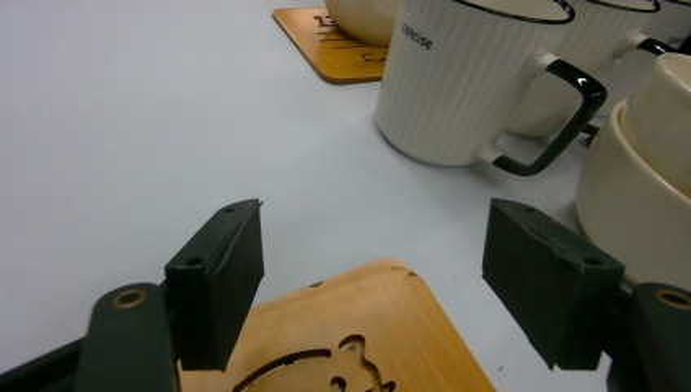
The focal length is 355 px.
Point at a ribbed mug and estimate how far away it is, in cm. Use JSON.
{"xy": [474, 84], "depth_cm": 18.2}
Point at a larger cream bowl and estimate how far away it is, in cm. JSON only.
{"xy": [644, 181], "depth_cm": 15.0}
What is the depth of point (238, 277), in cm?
8.2
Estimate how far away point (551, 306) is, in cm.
7.2
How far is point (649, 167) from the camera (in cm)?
14.9
